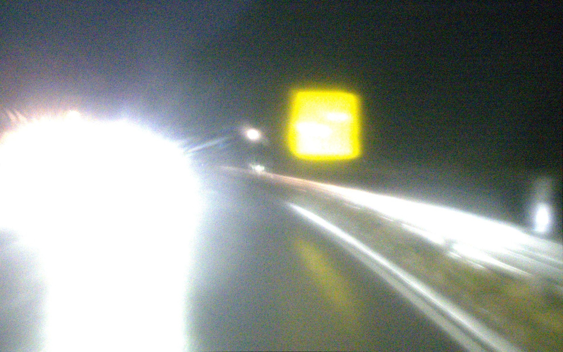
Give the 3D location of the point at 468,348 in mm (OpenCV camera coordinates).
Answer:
(1555, 1443, 8288)

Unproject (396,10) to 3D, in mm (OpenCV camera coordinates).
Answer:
(5149, -7087, 44273)

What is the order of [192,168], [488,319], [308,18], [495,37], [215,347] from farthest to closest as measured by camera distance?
1. [192,168]
2. [308,18]
3. [495,37]
4. [488,319]
5. [215,347]

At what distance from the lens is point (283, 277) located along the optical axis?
4474cm

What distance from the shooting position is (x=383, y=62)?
4460 cm

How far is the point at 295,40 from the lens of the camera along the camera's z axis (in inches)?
1758

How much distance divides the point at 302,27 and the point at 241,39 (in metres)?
2.75

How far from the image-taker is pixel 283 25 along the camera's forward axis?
44609 mm

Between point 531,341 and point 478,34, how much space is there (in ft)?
75.0

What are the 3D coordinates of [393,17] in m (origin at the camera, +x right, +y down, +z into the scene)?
(5.01, -6.78, 44.30)

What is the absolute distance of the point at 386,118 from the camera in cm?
4479

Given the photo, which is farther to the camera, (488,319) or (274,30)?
(274,30)

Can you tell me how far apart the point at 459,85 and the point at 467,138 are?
10.8 feet

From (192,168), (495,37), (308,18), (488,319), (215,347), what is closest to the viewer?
(215,347)

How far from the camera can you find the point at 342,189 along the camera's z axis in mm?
44944

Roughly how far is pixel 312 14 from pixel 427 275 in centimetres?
3329

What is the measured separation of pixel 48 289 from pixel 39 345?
153 inches

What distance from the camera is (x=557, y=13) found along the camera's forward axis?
2086 cm

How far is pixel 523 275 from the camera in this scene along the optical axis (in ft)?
30.1

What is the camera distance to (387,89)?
4471 cm

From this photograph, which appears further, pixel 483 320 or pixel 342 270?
pixel 342 270

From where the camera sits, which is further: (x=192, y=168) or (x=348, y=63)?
(x=192, y=168)

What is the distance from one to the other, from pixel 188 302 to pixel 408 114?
3485 cm
